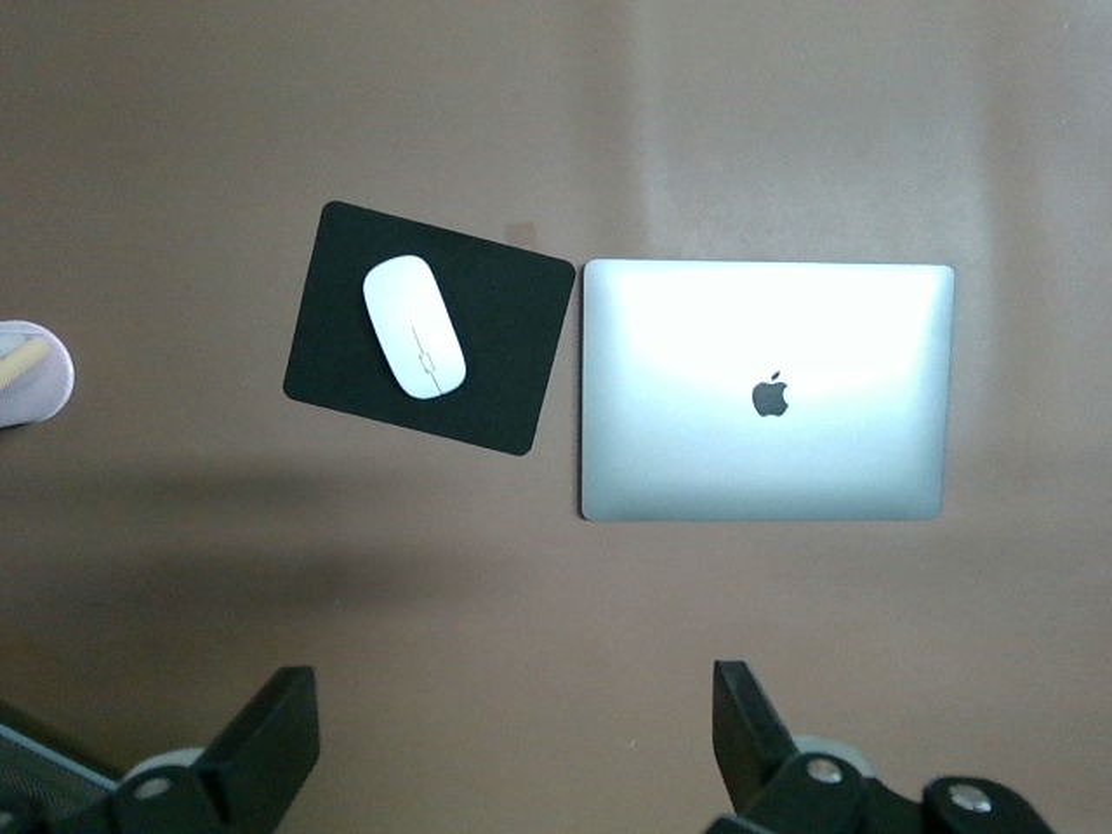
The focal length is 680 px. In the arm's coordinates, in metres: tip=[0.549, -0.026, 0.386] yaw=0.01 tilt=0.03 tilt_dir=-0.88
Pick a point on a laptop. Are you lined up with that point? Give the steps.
Laptop: pixel (758, 391)
Spot straight below the gripper: (540, 448)
Gap right in the image ≈ 0.179 m
Gap up in the image ≈ 0.042 m
Image right, in the arm's axes = (cos(yaw), sin(yaw)) = (cos(0.01), sin(0.01)) = (1.000, 0.010)
Image up, in the arm's axes = (-sin(yaw), cos(yaw)) = (-0.010, 1.000)
Move = gap right × image right + gap up × image up = 0.179 × (1.000, 0.010) + 0.042 × (-0.010, 1.000) = (0.179, 0.044) m
New position = tip + move = (0.549, -0.026) + (0.179, 0.044) = (0.728, 0.018) m
Distance to move = √(0.179² + 0.044²) = 0.184 m
Lined up (within 0.02 m)? 0.184 ≥ 0.02, so no
